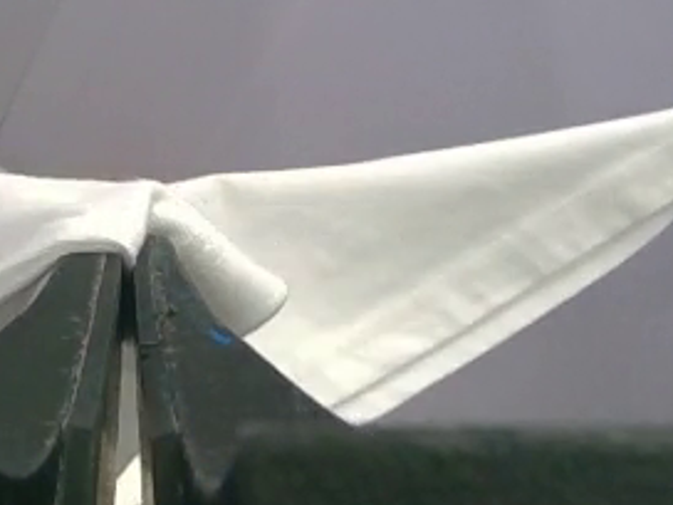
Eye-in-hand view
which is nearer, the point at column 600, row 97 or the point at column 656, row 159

the point at column 656, row 159

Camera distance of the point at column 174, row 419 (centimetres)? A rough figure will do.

8 cm

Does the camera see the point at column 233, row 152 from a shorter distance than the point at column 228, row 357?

no

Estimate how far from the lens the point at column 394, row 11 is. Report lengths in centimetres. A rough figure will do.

85 cm

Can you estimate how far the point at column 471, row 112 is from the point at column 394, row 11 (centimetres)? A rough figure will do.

11 cm

